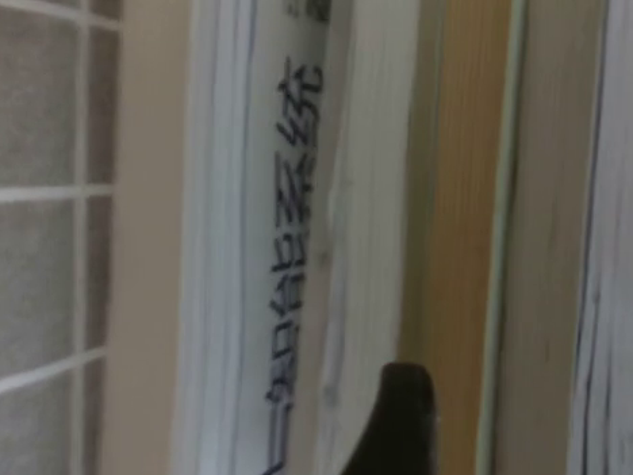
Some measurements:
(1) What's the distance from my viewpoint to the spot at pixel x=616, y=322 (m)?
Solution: 0.141 m
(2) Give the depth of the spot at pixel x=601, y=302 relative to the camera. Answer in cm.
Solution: 14.0 cm
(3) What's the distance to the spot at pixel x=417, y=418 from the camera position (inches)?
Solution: 3.7 in
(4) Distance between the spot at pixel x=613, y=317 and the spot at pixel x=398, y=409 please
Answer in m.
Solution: 0.061 m
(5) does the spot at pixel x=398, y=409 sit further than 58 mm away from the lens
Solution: yes
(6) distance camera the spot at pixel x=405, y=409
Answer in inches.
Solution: 3.8 in
